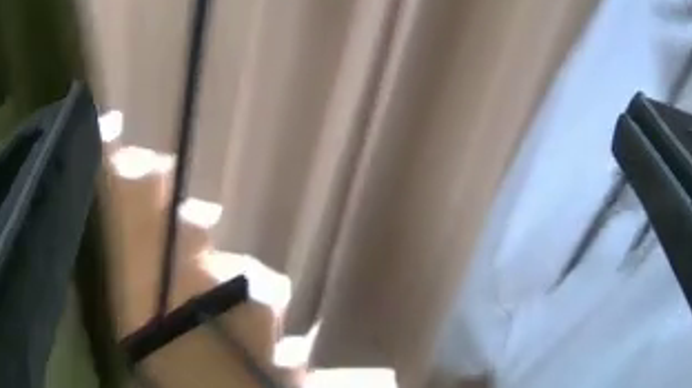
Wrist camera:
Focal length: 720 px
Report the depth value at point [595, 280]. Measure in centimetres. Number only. 43.5
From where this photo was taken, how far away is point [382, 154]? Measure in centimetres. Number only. 88.1
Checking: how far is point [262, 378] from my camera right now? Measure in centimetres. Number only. 114.7
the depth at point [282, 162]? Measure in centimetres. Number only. 103.1
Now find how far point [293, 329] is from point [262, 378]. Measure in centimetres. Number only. 10.2
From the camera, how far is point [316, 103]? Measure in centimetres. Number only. 89.9
